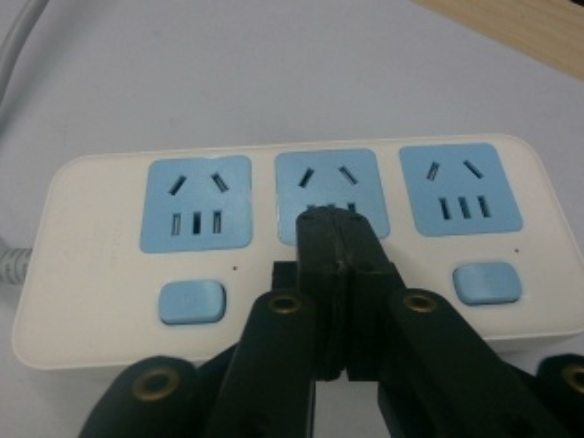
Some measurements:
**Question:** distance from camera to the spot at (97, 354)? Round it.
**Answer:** Around 11 cm.

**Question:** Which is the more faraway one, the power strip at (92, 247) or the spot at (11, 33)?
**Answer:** The more distant is the spot at (11, 33).

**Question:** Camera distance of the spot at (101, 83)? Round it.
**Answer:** About 19 cm from the camera.

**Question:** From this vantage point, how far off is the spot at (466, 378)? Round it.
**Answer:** Depth: 5 cm.

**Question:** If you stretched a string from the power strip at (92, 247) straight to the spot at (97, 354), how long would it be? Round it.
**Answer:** Roughly 3 cm in a straight line.

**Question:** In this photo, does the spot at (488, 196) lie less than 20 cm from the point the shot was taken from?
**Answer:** Yes.

